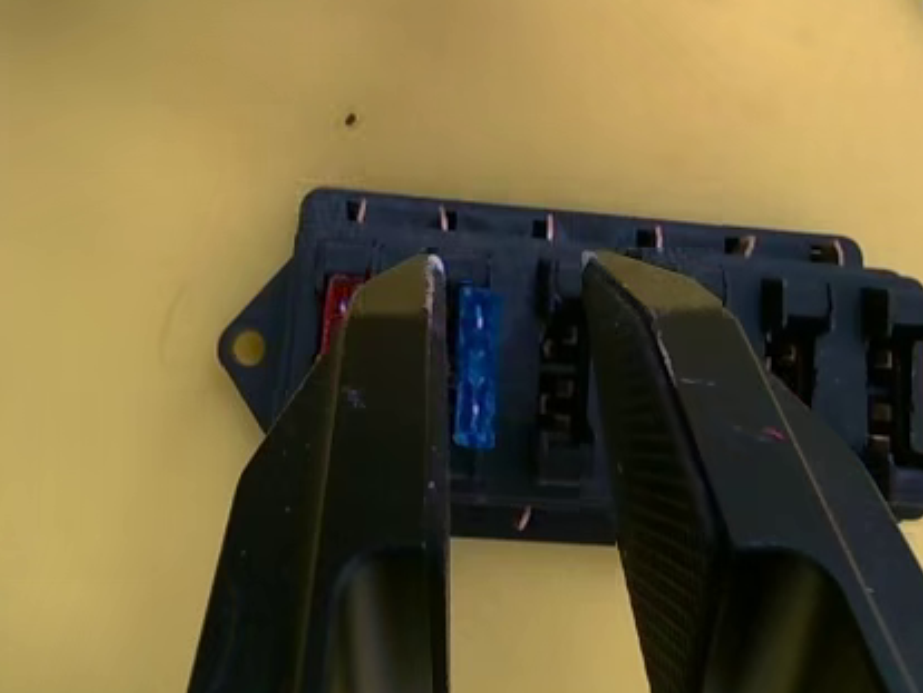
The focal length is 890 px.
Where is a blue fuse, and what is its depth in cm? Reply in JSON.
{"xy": [478, 306], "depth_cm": 11.6}
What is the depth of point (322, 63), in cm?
14.5
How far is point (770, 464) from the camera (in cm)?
6.3
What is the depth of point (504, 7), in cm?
15.0
